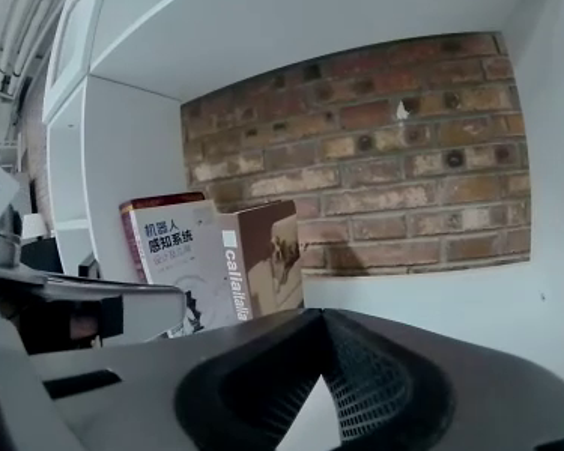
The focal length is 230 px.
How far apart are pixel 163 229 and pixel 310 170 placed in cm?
31.1

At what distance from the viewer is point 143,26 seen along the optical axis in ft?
0.74

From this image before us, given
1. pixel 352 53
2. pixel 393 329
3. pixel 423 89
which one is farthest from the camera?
pixel 352 53

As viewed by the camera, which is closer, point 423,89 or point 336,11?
point 336,11

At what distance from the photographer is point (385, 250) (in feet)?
1.45

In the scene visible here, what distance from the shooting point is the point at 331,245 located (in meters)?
0.49

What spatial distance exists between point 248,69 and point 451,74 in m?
0.41

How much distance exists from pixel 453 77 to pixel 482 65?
7.1cm

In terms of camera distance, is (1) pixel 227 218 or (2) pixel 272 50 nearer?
(1) pixel 227 218

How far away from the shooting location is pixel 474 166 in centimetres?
33.0

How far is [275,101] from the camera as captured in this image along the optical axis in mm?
480

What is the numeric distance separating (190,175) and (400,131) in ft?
1.83

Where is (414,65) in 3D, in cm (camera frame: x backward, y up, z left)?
(-33.6, 31.8, -25.4)

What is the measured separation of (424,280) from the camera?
355 mm

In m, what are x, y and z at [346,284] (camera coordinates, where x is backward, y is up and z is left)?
(-0.426, -0.118, -0.123)

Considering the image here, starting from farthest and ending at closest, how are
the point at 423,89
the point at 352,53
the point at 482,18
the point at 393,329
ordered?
1. the point at 352,53
2. the point at 423,89
3. the point at 482,18
4. the point at 393,329

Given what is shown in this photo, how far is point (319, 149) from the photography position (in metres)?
0.46

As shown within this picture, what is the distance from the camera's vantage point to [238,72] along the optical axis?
0.40 metres

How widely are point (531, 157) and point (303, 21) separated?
1.433 ft

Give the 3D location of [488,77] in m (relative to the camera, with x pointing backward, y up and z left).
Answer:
(-0.275, 0.286, -0.393)

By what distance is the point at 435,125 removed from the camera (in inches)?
13.68

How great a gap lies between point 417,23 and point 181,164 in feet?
1.82
